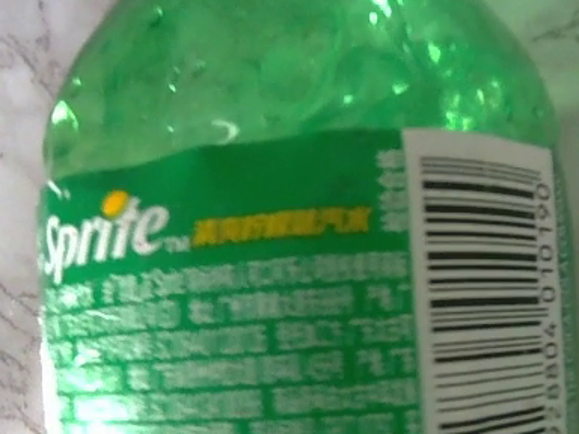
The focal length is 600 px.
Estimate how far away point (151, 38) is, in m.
0.059
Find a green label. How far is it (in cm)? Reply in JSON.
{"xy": [270, 311], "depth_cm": 5.2}
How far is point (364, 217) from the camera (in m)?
0.053
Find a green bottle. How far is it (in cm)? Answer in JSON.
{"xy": [314, 404], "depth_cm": 5.3}
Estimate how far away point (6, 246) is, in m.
0.117
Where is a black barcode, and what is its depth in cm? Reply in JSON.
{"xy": [487, 314], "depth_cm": 5.8}
